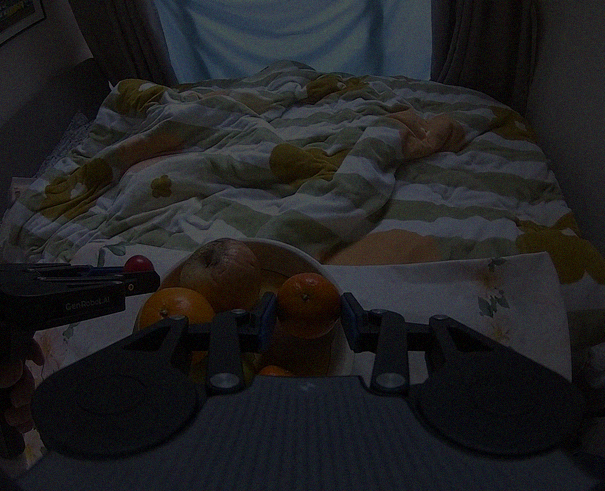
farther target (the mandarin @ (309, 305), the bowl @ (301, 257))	the bowl
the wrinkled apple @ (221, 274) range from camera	208 mm
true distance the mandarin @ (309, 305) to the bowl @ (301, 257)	121 mm
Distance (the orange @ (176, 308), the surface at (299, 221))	326 mm
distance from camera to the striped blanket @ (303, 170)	609 mm
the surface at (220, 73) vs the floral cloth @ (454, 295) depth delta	1044 mm
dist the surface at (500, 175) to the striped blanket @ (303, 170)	480 mm
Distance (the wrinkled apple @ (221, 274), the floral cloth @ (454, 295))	212 mm
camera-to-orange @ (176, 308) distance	164 mm
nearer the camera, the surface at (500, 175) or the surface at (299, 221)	the surface at (299, 221)
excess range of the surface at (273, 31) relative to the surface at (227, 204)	460 mm
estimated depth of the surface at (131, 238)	611 mm
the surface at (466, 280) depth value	250 mm
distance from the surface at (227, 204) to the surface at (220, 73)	1063 mm
